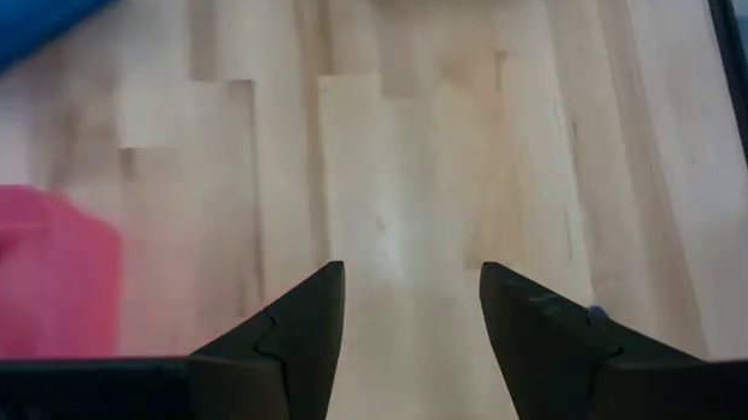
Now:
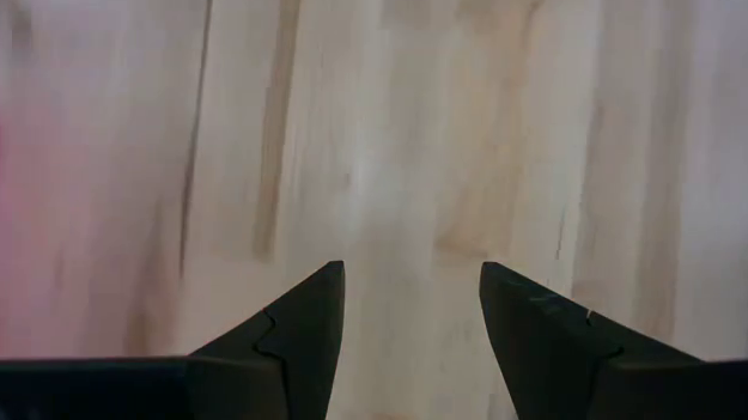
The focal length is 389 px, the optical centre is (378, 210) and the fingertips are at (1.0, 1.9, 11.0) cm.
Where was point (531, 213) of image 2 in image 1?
[538, 222]
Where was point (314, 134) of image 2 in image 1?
[349, 193]
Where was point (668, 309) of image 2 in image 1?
[687, 294]
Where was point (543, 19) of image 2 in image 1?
[510, 66]
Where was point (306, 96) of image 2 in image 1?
[338, 164]
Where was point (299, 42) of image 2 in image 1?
[324, 123]
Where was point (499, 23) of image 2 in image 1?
[474, 75]
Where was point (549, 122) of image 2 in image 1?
[535, 144]
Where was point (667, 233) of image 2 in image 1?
[665, 223]
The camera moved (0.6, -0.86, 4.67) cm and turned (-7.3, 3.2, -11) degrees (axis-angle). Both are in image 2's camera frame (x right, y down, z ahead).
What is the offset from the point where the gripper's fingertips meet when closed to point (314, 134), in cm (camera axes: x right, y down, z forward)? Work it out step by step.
Same point in image 1: (349, 193)
Lens distortion: small
With the camera's turn undone = (349, 193) rotated by (7.3, -3.2, 11) degrees = (335, 135)
Disparity in x = 335 - 314 = 21 px
Pixels from centre = 335 - 378 = -43 px
Depth = (focal length × move right - pixels from centre × move ahead) / disparity = (389 × 0.6 - (-43) × 4.67) / 21 = (233.4 - (-200.81)) / 21 = 434.21 / 21 = 20.7 cm
Right of the camera = (x - centre x) × depth / focal length = (314 - 378) × 20.7 / 389 = -3.4 cm
Down from the camera = (y - centre y) × depth / focal length = (134 - 210) × 20.7 / 389 = -4.0 cm
Offset = (right, down, depth) - fingertips = (-3.4, -4.0, 20.7) - (1.0, 1.9, 11.0) = (-4.4, -5.9, 9.7) cm
Between the fingers? no
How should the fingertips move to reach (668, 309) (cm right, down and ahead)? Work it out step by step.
Same point in image 1: (687, 294)
Lens distortion: small
With the camera's turn undone = (687, 294) rotated by (7.3, -3.2, 11) degrees = (630, 292)
Disparity in x = 630 - 668 = -38 px
Pixels from centre = 630 - 378 = 252 px
Depth = (focal length × move right - pixels from centre × move ahead) / disparity = (389 × 0.6 - 252 × 4.67) / (-38) = (233.4 - 1176.84) / (-38) = -943.44 / (-38) = 24.8 cm
Right of the camera ≈ 18.7 cm
Down from the camera ≈ 6.4 cm
Offset = (right, down, depth) - fingertips = (18.7, 6.4, 24.8) - (1.0, 1.9, 11.0) = (17.7, 4.5, 13.8) cm
Between the fingers? no
